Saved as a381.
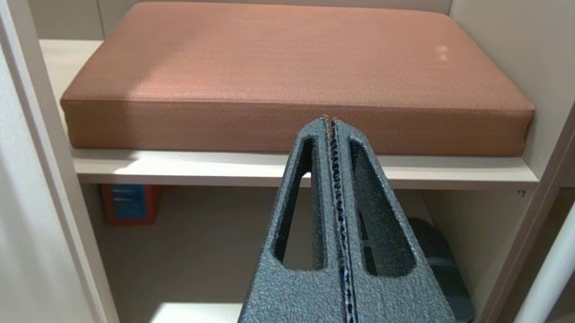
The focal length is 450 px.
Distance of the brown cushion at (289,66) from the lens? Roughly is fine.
723 millimeters

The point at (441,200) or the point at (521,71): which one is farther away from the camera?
the point at (441,200)

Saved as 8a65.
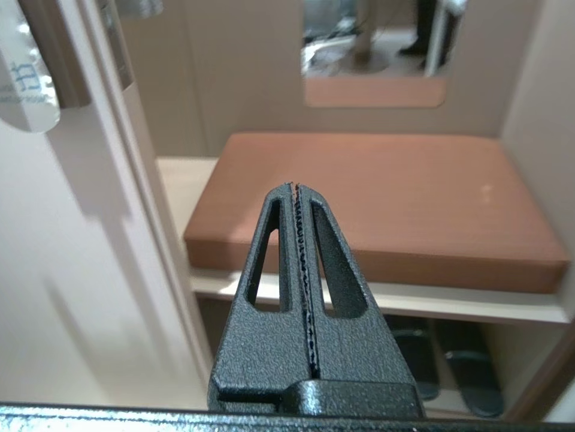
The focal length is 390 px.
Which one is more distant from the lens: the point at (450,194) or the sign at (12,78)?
the point at (450,194)

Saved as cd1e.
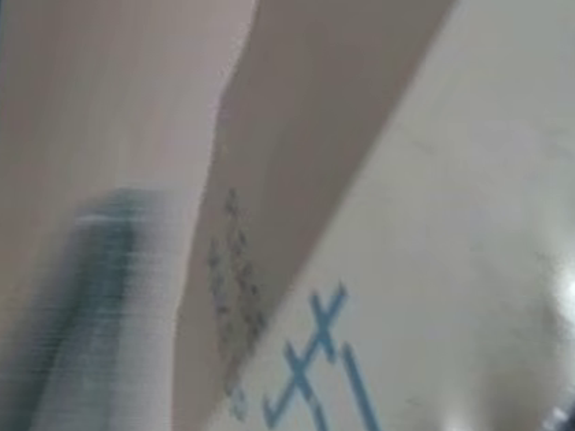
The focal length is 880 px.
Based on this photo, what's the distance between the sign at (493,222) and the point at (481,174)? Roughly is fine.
4 millimeters

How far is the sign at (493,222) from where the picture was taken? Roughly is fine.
71 millimeters

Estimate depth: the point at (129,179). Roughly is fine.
431 millimeters

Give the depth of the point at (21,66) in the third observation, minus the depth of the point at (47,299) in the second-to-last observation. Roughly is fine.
177 millimeters

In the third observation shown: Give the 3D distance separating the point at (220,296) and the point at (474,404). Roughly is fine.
65 millimeters

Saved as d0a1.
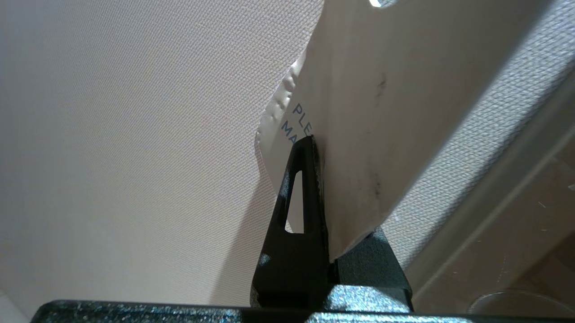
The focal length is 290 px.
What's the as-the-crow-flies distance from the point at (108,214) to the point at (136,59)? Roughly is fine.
160 millimeters

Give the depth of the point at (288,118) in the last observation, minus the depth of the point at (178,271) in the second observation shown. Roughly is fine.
-476 millimeters

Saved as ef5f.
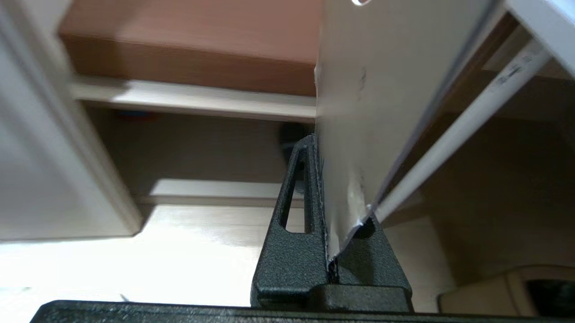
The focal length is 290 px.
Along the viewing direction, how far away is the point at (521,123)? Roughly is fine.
1384 millimeters

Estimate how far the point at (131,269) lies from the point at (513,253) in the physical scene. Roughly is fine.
1243 millimeters

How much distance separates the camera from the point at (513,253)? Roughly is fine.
1024 millimeters

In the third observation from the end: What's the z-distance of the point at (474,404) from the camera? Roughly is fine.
72 millimeters

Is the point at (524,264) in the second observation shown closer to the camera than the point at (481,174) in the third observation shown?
nope

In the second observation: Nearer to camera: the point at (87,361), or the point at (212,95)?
the point at (87,361)

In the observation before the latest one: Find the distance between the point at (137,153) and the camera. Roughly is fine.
195 millimeters

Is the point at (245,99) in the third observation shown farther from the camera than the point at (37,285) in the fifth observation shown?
nope

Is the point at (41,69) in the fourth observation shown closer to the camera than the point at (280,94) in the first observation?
yep

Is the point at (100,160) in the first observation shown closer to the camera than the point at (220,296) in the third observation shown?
nope

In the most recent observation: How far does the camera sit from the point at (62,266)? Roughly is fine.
721 millimeters

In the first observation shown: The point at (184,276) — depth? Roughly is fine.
928 millimeters

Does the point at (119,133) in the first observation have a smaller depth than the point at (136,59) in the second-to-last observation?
nope

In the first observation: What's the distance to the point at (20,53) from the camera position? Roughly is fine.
447 millimeters

